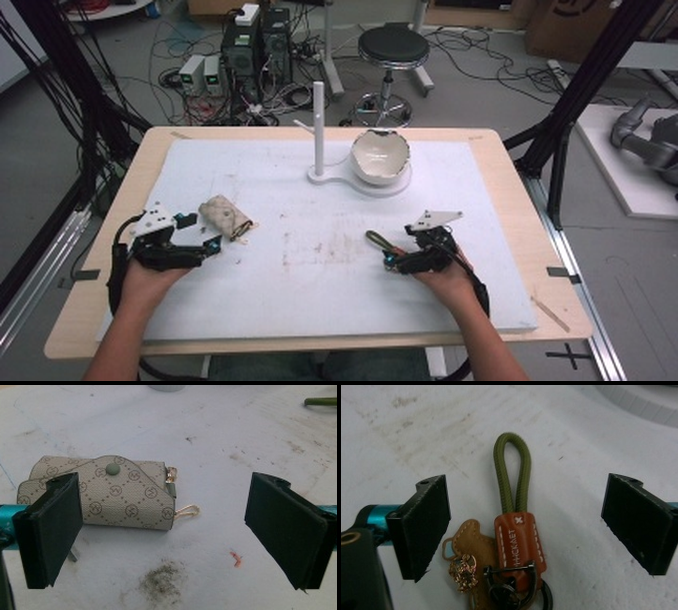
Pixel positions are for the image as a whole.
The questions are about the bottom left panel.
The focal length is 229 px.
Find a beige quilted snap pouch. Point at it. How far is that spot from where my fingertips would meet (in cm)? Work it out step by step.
Where the fingertips would meet: at (163, 499), depth ≈ 11.4 cm
Beige quilted snap pouch: at (121, 495), depth ≈ 15.7 cm
Ahead = object depth − fingertip depth = 15.7 − 11.4 = 4.3 cm
Right of the fingertips ≈ -2.5 cm
Down from the fingertips ≈ 0.1 cm
Distance = √(ahead² + right² + down²) = √(4.3² + (-2.5)² + 0.1²) = 5.0 cm
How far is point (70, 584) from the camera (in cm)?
14.3
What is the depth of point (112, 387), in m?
0.336
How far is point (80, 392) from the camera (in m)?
0.322
